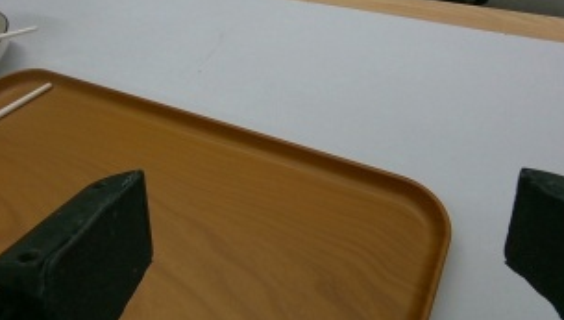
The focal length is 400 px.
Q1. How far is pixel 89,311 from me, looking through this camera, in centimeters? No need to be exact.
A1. 7cm

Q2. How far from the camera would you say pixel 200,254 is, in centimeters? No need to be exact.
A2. 22cm

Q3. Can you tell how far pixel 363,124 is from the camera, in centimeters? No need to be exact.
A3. 29cm

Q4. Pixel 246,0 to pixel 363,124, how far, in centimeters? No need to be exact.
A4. 24cm

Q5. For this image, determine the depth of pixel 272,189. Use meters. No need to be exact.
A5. 0.25m

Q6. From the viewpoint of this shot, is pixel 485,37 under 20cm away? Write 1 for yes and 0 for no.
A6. 0

